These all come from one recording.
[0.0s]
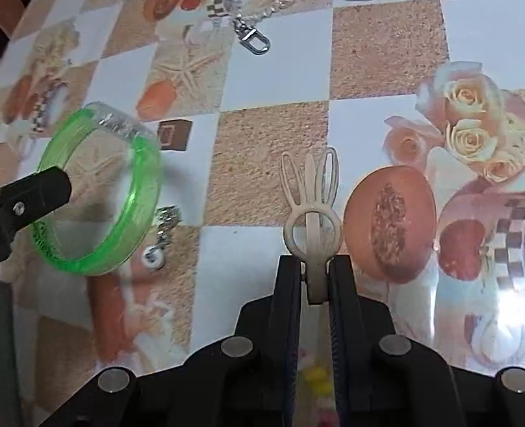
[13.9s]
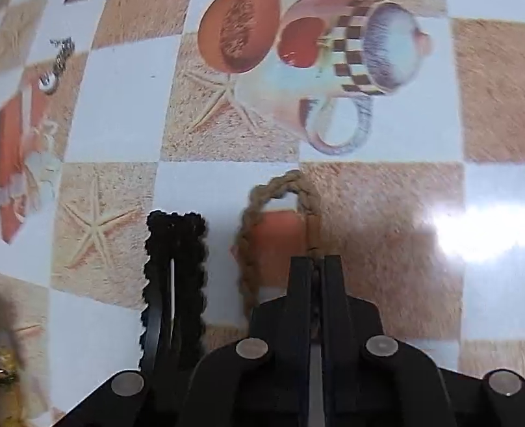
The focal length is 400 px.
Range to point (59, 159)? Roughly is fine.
8 in

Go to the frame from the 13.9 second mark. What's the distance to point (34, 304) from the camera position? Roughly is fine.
8 in

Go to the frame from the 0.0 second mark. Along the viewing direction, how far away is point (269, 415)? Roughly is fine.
3 in

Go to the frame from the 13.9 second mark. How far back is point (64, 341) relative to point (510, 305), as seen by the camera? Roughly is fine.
2 in

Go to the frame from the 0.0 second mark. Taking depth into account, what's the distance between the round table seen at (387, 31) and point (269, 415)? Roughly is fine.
8 in

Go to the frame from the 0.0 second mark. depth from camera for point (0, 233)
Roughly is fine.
4 in

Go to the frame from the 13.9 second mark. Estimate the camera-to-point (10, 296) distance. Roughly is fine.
8 in

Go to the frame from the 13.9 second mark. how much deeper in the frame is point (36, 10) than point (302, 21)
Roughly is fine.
3 in

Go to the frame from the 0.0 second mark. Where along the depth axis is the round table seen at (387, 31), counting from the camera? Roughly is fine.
8 in

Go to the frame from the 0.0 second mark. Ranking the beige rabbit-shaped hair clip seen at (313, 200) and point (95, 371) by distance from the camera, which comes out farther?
point (95, 371)

